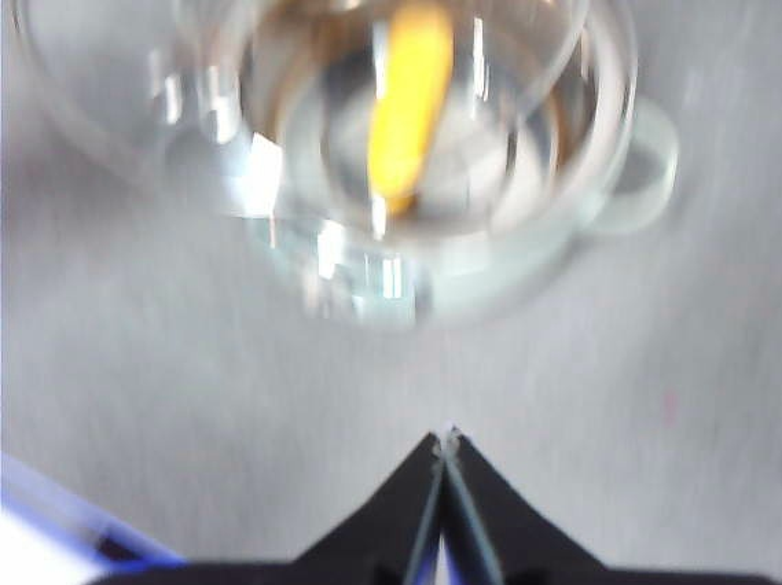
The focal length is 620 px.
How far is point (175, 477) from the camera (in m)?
0.414
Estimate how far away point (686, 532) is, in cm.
42.2
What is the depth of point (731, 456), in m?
0.434
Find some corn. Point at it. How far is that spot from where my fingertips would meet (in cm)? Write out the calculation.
Where the fingertips would meet: pixel (455, 476), depth ≈ 12.3 cm
Corn: pixel (408, 103), depth ≈ 39.3 cm
Forward = object depth - fingertip depth = 39.3 - 12.3 = 27.0 cm
Right of the fingertips ≈ -2.7 cm
Down from the fingertips ≈ -17.2 cm
Straight-line distance = sqrt(forward^2 + right^2 + down^2) = sqrt(27.0^2 + (-2.7)^2 + (-17.2)^2) = 32.1 cm
